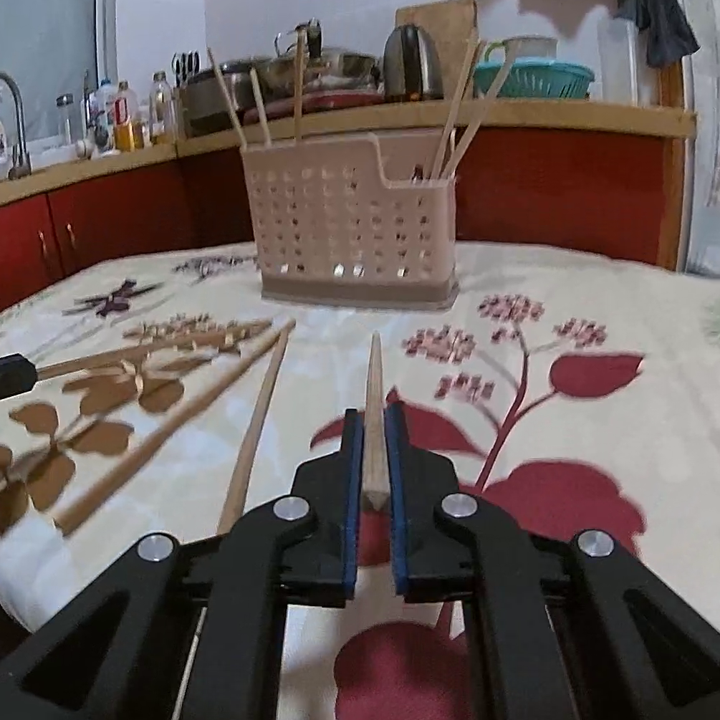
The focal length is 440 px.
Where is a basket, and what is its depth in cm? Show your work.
Location: (345, 228)
Edges: (345, 134), (355, 306)
Size in pixels = sqrt((355 - 345)**2 + (306 - 134)**2) = 172 px
True size ~ 14.5 cm
Distance = focal length * true size / size in pixels = 440 * 14.5 / 172 = 37.1 cm
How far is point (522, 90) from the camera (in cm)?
82.4
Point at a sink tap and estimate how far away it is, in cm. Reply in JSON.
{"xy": [18, 167], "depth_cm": 95.1}
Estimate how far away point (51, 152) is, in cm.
113.9
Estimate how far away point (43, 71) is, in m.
1.156
